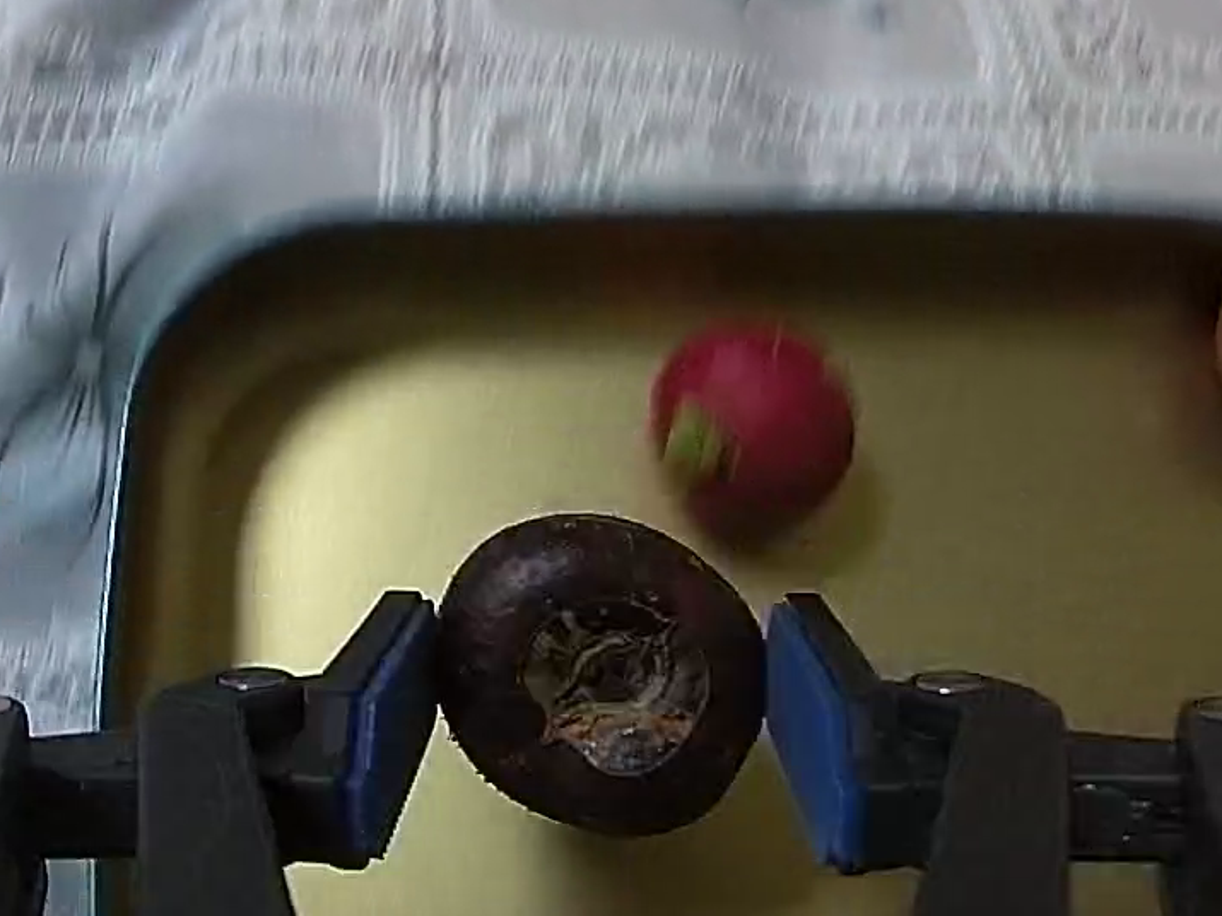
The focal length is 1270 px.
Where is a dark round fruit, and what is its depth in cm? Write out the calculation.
Position in the image: (600, 672)
Edge pixels: (600, 516), (600, 831)
Apparent span = 831 - 516 = 315 px
Physical span ~ 3.7 cm
Distance = focal length * physical span / apparent span = 1270 * 3.7 / 315 = 14.9 cm
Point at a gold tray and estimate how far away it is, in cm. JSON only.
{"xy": [1057, 510], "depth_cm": 23.9}
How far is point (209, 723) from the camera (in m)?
0.09
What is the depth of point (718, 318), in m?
0.24
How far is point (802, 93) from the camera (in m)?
0.27
